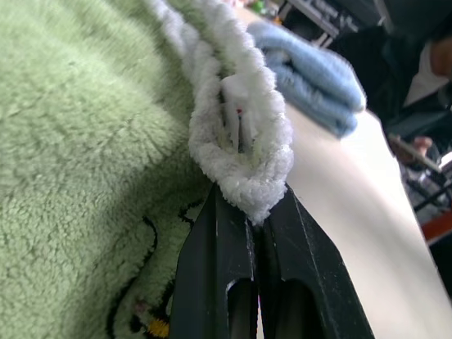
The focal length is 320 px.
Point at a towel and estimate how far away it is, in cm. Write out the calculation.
Pixel: (316, 80)
Opposite edges: (254, 37), (360, 111)
Apparent span = √((360 - 254)² + (111 - 37)²) = 129 px
Real span ≈ 14.8 cm
Distance = focal length × real span / apparent span = 320 × 14.8 / 129 = 36.7 cm
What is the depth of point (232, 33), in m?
0.102
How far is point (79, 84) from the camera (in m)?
0.075
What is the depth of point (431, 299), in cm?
24.0
